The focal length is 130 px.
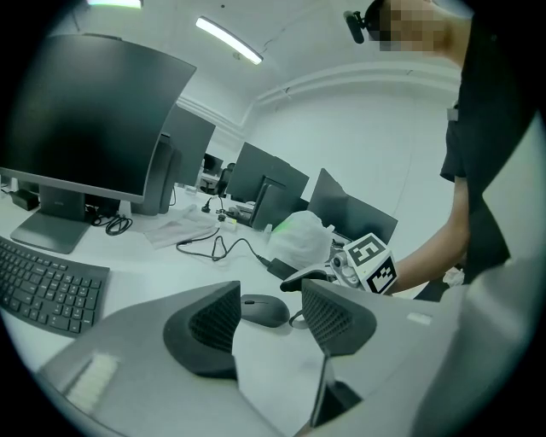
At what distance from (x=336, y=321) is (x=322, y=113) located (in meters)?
2.535

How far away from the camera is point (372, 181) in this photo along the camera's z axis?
3.799 feet

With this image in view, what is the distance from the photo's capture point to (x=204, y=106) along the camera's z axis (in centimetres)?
202.4

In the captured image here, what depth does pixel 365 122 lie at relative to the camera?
3.996 feet

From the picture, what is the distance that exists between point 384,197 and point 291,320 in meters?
1.465

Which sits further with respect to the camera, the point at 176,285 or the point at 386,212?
the point at 386,212

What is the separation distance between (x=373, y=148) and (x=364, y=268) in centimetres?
167.5

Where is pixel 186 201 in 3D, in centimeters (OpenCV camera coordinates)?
(-47.8, -8.8, 63.3)

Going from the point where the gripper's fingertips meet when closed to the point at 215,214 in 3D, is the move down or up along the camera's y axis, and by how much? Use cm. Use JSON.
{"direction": "up", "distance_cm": 6.8}

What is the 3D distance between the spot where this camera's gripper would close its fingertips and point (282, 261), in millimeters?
338

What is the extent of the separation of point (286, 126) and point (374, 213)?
2.241 meters

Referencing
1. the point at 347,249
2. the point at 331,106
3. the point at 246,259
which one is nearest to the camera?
the point at 347,249

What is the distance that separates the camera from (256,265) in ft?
1.301

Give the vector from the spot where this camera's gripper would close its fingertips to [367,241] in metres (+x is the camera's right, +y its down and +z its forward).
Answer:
(0.157, -0.012, 0.084)

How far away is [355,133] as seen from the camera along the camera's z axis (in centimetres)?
131.5

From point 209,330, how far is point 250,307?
18.6 centimetres

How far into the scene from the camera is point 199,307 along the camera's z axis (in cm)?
6.1

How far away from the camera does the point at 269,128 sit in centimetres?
257.2

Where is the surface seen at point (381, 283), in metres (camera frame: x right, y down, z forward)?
(0.163, 0.099, 0.146)

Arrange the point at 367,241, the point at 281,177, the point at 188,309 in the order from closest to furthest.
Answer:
the point at 188,309
the point at 367,241
the point at 281,177

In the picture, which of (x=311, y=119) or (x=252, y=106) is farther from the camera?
(x=252, y=106)

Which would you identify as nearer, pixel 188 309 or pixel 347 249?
pixel 188 309

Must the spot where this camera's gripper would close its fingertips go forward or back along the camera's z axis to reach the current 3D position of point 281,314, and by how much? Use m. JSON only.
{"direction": "forward", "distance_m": 0.114}

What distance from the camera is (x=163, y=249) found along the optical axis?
26.8 cm

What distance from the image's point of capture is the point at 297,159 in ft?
6.311

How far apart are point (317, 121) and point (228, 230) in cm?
221.0

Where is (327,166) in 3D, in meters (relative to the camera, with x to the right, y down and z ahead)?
(0.719, -0.685, 1.560)
